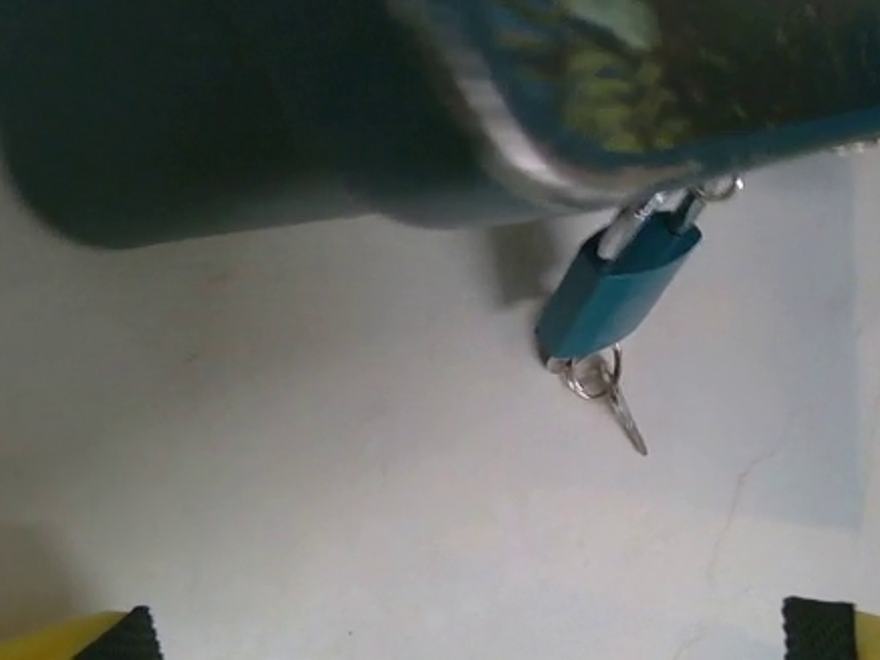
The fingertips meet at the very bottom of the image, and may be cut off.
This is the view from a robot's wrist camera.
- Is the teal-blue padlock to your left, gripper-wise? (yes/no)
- no
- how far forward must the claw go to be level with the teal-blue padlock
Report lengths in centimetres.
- 5.4cm
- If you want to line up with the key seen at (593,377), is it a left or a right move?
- right
